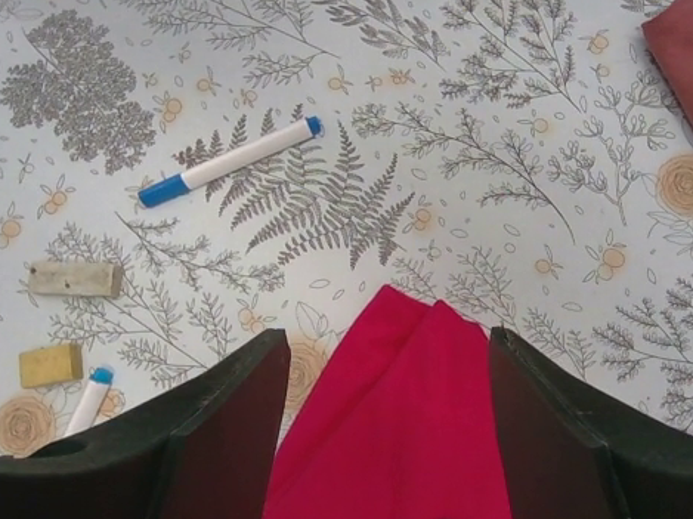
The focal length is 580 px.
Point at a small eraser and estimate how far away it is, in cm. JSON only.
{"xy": [52, 278], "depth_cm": 35.5}
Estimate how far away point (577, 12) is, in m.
0.376
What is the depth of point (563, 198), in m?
0.355
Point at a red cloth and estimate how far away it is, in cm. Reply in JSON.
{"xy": [386, 518], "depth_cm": 31.3}
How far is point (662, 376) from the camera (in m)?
0.333
